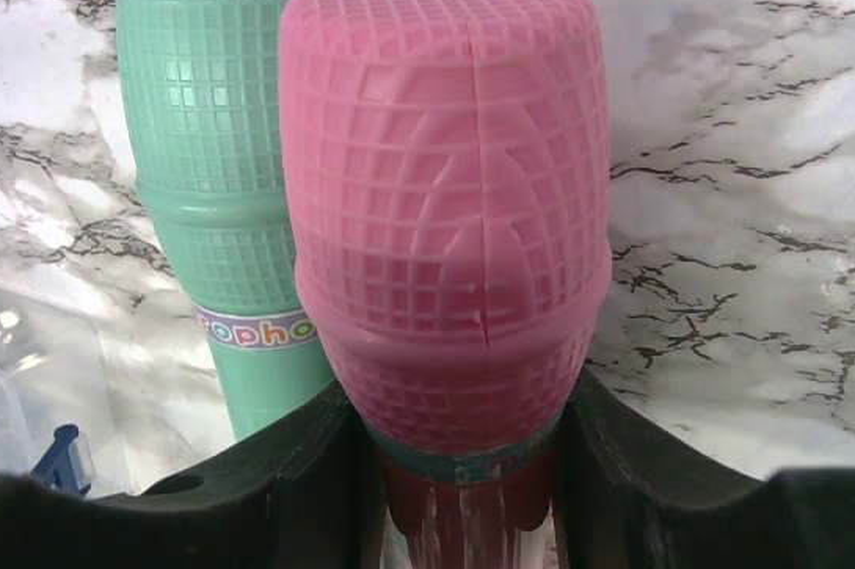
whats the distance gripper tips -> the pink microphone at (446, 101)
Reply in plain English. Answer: Straight-line range from the fingertips to the pink microphone at (446, 101): 3.8 in.
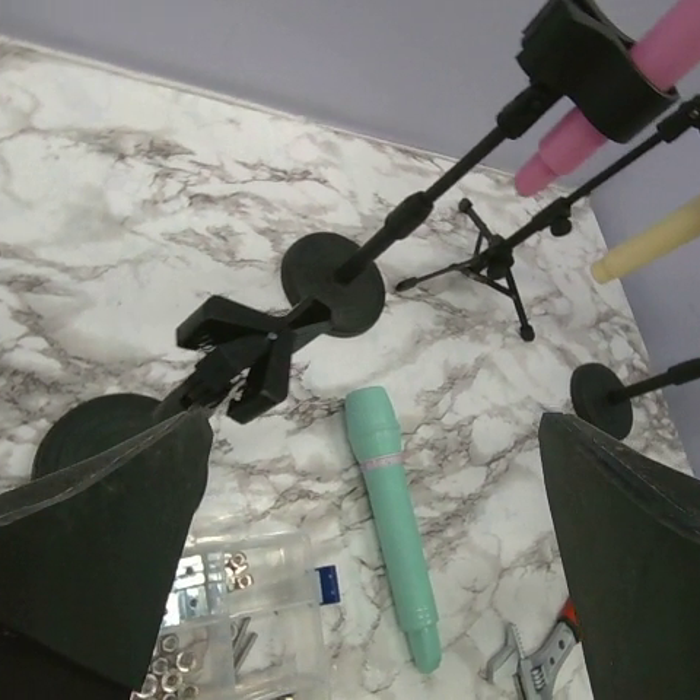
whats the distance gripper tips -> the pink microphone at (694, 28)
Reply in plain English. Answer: Straight-line range from the fingertips to the pink microphone at (694, 28): 11.9 in.
